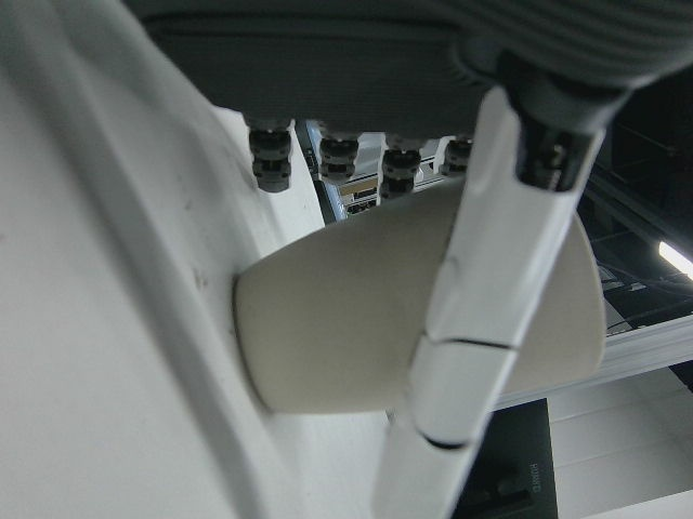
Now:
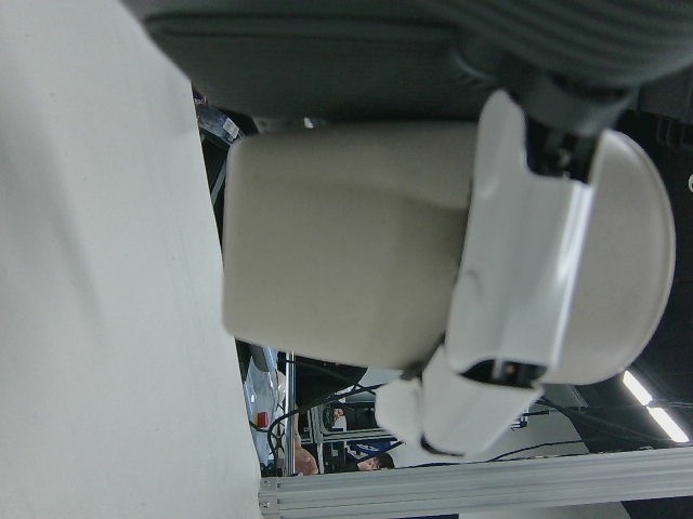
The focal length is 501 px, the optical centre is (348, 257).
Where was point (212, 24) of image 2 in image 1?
on the gripper
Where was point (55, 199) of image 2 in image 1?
hidden
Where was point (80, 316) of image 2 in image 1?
hidden
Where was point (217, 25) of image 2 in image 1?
on the gripper
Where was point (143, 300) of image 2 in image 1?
hidden
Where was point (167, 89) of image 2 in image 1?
hidden
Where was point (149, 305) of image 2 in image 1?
hidden
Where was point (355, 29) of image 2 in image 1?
on the gripper
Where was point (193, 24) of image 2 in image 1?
on the gripper
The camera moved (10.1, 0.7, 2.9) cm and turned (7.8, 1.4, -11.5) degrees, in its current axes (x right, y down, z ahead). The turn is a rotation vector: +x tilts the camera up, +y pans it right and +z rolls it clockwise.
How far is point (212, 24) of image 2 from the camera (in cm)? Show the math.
Same point in image 1: it moves with the camera, so can't triangulate
Depth ≈ 7.3 cm
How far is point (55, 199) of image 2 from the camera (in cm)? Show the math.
Same point in image 1: hidden, so can't triangulate
Depth ≈ 25.6 cm
